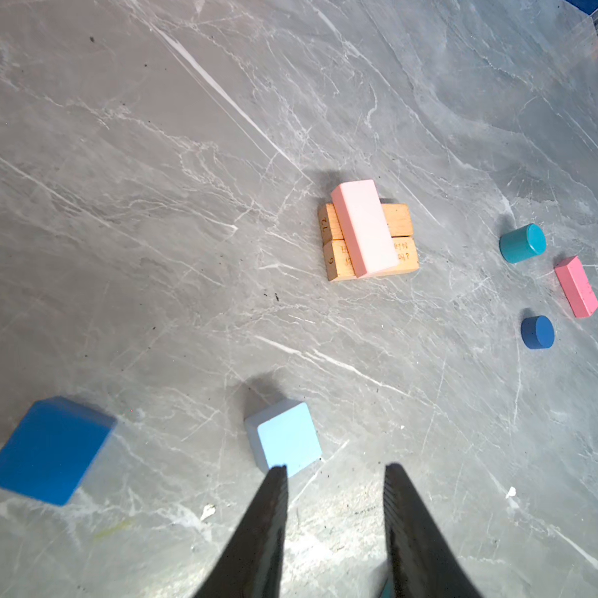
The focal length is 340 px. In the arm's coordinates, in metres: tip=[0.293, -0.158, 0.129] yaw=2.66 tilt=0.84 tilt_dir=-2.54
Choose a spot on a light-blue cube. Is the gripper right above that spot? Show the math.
Light-blue cube: pixel (280, 428)
Going straight down, the gripper lands at: (242, 437)
Offset right in the image ~ 0.014 m
Offset up in the image ~ 0.005 m
Image right, in the arm's axes = (cos(yaw), sin(yaw)) = (cos(2.66), sin(2.66)) = (-0.886, 0.463)
Image up, in the arm's axes = (-sin(yaw), cos(yaw)) = (-0.463, -0.886)
Move = offset right * image right + offset up * image up = 0.014 * (-0.886, 0.463) + 0.005 * (-0.463, -0.886) = (-0.015, 0.002) m
Target = tip + move = (0.293, -0.158) + (-0.015, 0.002) = (0.278, -0.156) m
Length of the move = sqrt((-0.015)**2 + 0.002**2) = 0.015 m
Lined up (within 0.02 m)? 0.015 < 0.02, so yes
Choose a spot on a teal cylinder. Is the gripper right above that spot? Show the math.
Teal cylinder: pixel (523, 243)
Going straight down, the gripper lands at: (242, 437)
Offset right in the image ~ 0.250 m
Offset up in the image ~ 0.148 m
Image right, in the arm's axes = (cos(yaw), sin(yaw)) = (cos(2.66), sin(2.66)) = (-0.886, 0.463)
Image up, in the arm's axes = (-sin(yaw), cos(yaw)) = (-0.463, -0.886)
Move = offset right * image right + offset up * image up = 0.250 * (-0.886, 0.463) + 0.148 * (-0.463, -0.886) = (-0.290, -0.015) m
Target = tip + move = (0.293, -0.158) + (-0.290, -0.015) = (0.003, -0.173) m
Length of the move = sqrt((-0.290)**2 + (-0.015)**2) = 0.290 m
Lined up (within 0.02 m)? 0.290 >= 0.02, so no
